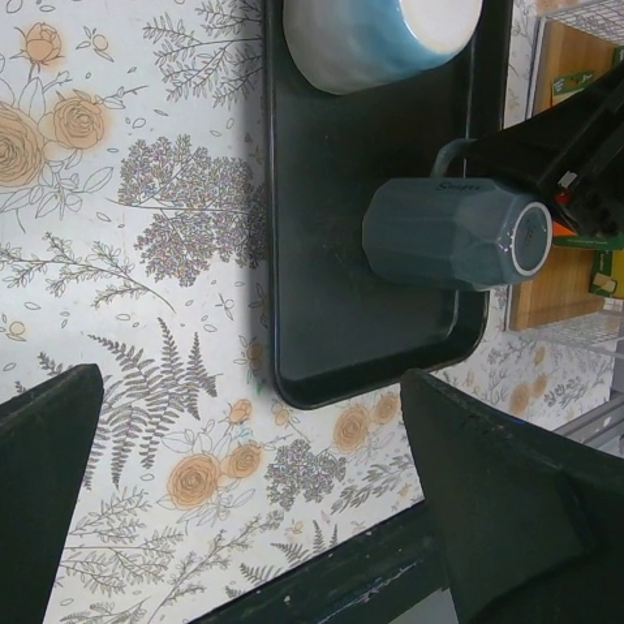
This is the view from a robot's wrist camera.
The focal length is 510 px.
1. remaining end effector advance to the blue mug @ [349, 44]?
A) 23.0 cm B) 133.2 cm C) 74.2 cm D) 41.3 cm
A
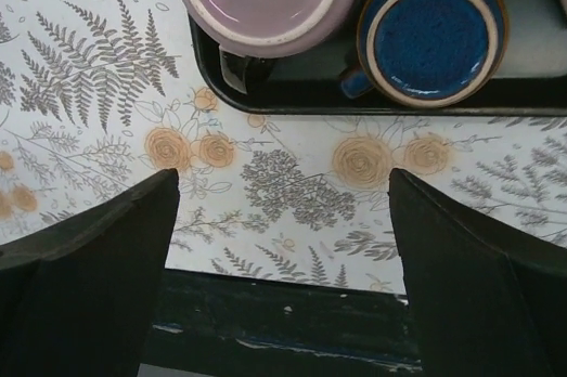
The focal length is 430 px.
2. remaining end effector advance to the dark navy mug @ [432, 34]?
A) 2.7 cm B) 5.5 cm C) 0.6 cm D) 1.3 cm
B
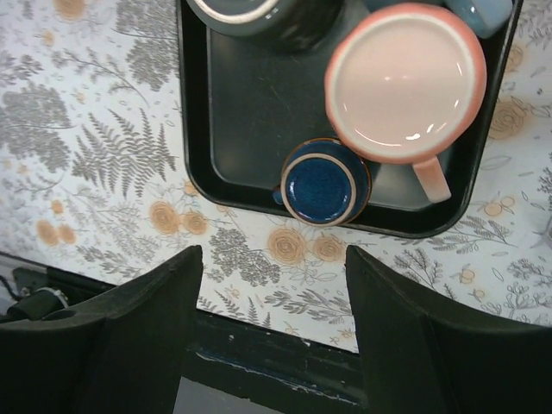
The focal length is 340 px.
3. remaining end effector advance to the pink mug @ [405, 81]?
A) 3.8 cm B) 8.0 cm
B
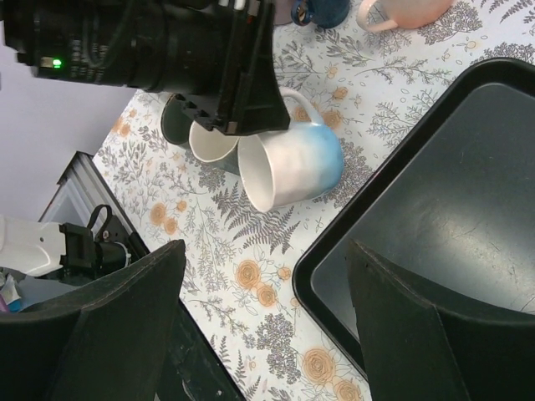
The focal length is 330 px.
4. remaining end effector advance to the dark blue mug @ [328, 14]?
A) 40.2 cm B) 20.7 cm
A
